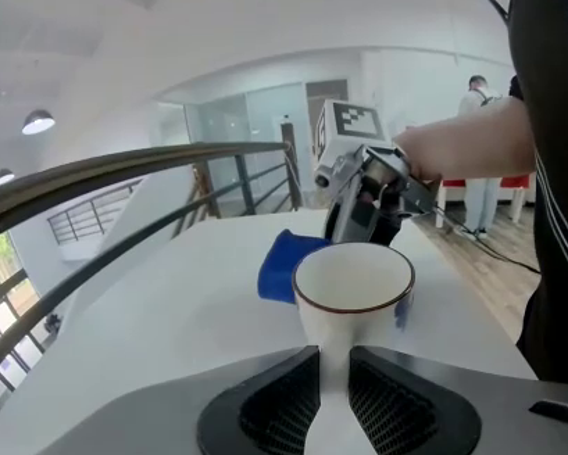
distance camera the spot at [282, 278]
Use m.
0.183 metres.
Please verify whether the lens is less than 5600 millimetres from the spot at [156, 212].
Yes.
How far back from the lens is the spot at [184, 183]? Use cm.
308.5 centimetres.
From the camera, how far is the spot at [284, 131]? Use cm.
283.3 centimetres.
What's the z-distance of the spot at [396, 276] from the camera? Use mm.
116 millimetres.
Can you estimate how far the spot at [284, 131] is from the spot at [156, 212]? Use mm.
1920 millimetres.
